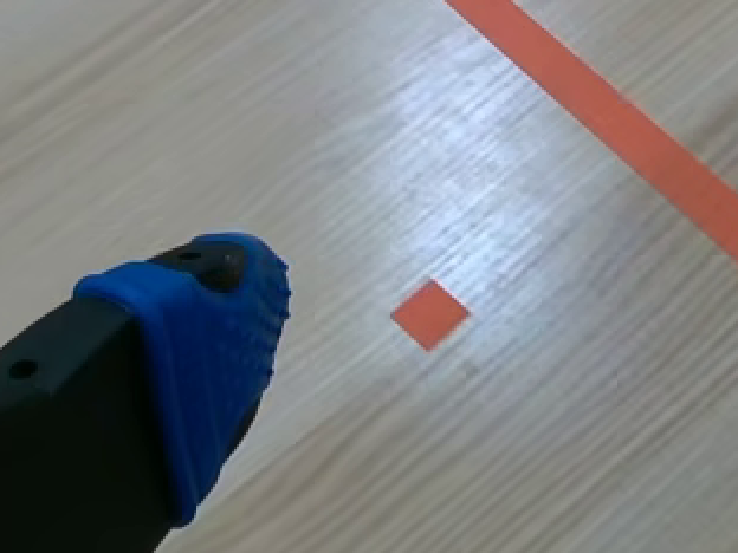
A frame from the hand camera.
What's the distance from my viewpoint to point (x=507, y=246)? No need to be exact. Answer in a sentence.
From the lens, point (x=507, y=246) is about 329 millimetres away.

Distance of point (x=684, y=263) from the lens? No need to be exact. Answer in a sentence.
Point (x=684, y=263) lies at roughly 314 millimetres from the camera.

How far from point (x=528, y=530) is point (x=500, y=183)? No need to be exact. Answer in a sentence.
Point (x=528, y=530) lies at a distance from point (x=500, y=183) of about 125 millimetres.

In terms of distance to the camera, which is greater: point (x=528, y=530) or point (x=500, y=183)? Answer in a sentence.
As for point (x=528, y=530) and point (x=500, y=183), the farther away is point (x=500, y=183).

